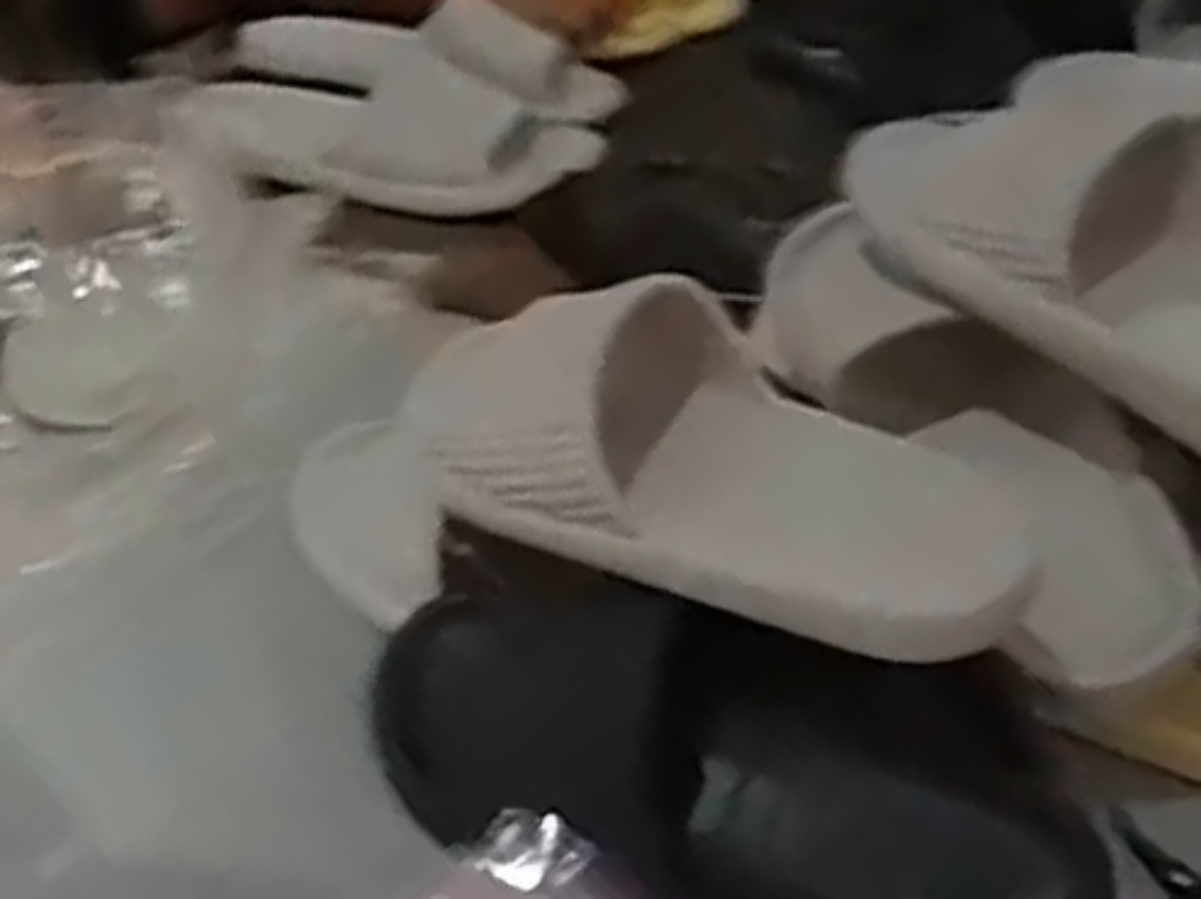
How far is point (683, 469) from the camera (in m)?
0.510
